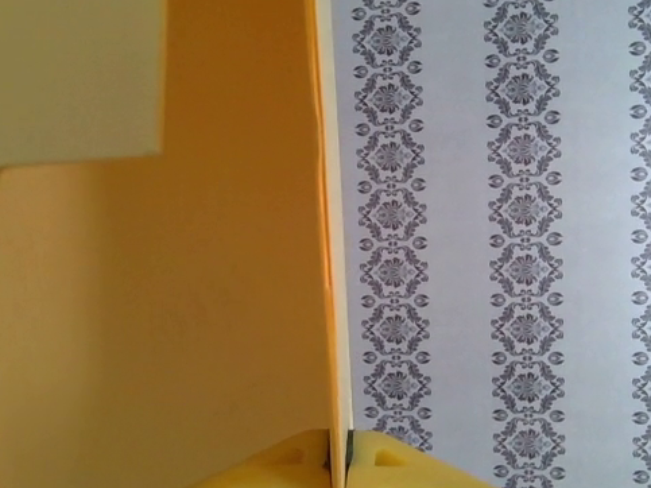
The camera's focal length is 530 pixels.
In this picture, how far from the camera is the spot at (x=357, y=302)? Tell me briefly.
The spot at (x=357, y=302) has a depth from the camera of 0.559 m.
Range to the spot at (x=561, y=219)? Tell me briefly.
Relative to the camera, the spot at (x=561, y=219) sits at a depth of 0.517 m.
Not the pixel distance, the real one: how far is the spot at (x=530, y=132) from the spot at (x=593, y=390)? Tell me briefly.
The distance of the spot at (x=530, y=132) from the spot at (x=593, y=390) is about 0.263 m.
Please determine how far apart the spot at (x=504, y=379) and the spot at (x=357, y=302) are. Tell me briefly.
The 3D distance between the spot at (x=504, y=379) and the spot at (x=357, y=302) comes to 0.169 m.
